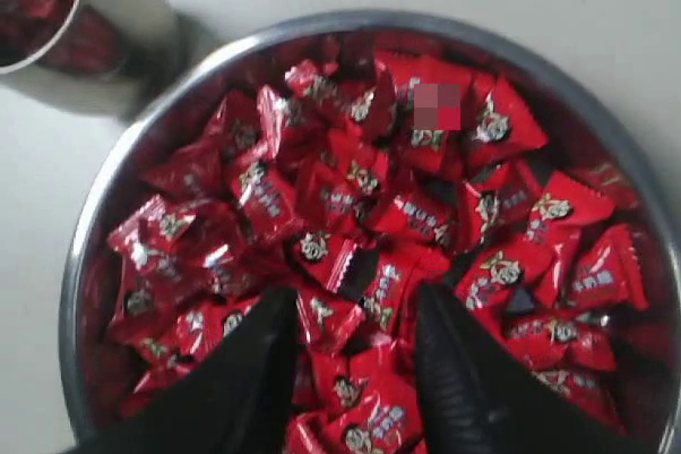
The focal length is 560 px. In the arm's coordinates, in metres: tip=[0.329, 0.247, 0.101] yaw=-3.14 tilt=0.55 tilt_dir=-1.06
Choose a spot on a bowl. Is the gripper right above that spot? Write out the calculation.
Bowl: at (91, 256)
Going straight down, the gripper lands at: (431, 285)
Offset right in the picture ≈ -0.134 m
Offset up in the picture ≈ 0.010 m
Picture right, in the arm's axes = (cos(yaw), sin(yaw)) = (cos(-3.14), sin(-3.14)) = (-1.000, -0.002)
Picture up, in the arm's axes = (-sin(yaw), cos(yaw)) = (0.002, -1.000)
Move = offset right × picture right + offset up × picture up = -0.134 × (-1.000, -0.002) + 0.010 × (0.002, -1.000) = (0.134, -0.010) m
New position = tip + move = (0.329, 0.247) + (0.134, -0.010) = (0.463, 0.237) m
Length of the move = √(0.134² + (-0.010)²) = 0.134 m
Lined up (within 0.02 m)? 0.134 ≥ 0.02, so no
